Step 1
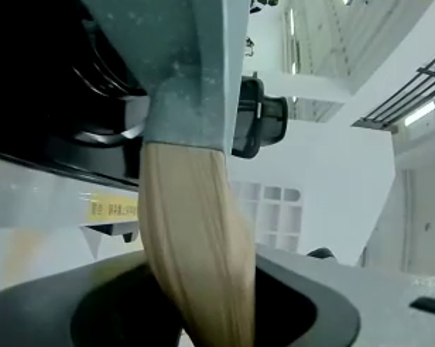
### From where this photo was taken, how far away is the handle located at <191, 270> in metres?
0.08 m

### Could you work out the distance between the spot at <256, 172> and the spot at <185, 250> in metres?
3.09 m

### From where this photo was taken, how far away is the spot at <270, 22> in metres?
4.41 m

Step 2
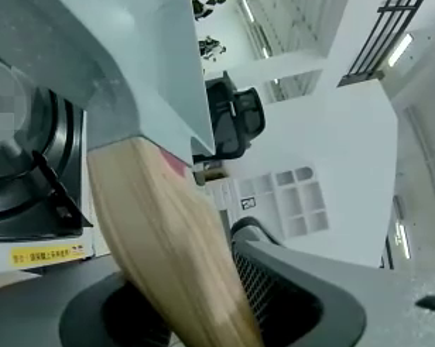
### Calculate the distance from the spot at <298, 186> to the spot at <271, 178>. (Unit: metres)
0.40 m

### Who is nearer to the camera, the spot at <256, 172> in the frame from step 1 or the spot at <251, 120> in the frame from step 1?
the spot at <251, 120> in the frame from step 1

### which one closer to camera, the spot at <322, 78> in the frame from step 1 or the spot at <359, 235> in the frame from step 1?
the spot at <322, 78> in the frame from step 1

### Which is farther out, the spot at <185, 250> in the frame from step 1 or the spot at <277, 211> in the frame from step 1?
the spot at <277, 211> in the frame from step 1

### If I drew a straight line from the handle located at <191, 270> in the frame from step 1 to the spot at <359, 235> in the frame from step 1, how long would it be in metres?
3.81 m

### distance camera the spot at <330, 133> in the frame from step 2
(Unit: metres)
3.04 m

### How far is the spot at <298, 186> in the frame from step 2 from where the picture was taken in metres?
2.96 m

